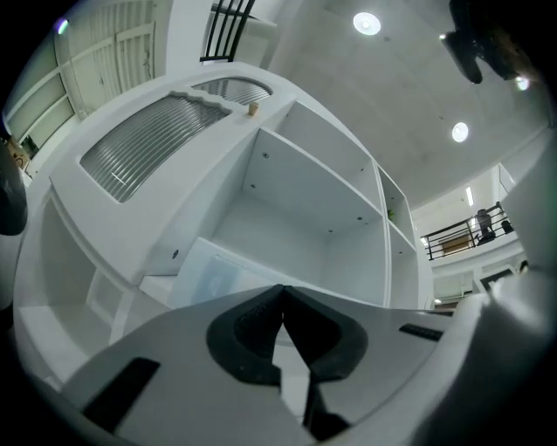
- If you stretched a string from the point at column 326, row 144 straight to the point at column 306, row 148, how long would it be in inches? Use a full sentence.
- In the real scene, the point at column 326, row 144 and the point at column 306, row 148 are separated by 3.7 in, point to point.
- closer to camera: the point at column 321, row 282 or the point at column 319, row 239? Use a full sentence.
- Out of the point at column 321, row 282 and the point at column 319, row 239, closest to the camera is the point at column 321, row 282.
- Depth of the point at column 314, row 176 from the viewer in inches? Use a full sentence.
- The point at column 314, row 176 is at a depth of 11.7 in.
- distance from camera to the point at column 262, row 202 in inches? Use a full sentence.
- The camera sees the point at column 262, row 202 at a depth of 17.7 in.
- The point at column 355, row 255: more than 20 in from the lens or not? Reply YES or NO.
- NO
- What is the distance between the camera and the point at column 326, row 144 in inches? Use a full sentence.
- The point at column 326, row 144 has a depth from the camera of 19.3 in.
